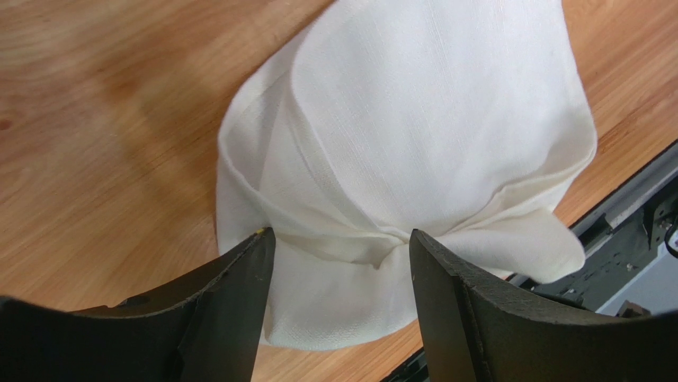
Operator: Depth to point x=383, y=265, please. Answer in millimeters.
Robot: approximately 194 millimeters
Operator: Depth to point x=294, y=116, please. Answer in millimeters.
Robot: approximately 151 millimeters
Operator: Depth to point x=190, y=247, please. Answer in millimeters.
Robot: approximately 161 millimeters
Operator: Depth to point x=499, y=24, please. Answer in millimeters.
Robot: approximately 177 millimeters
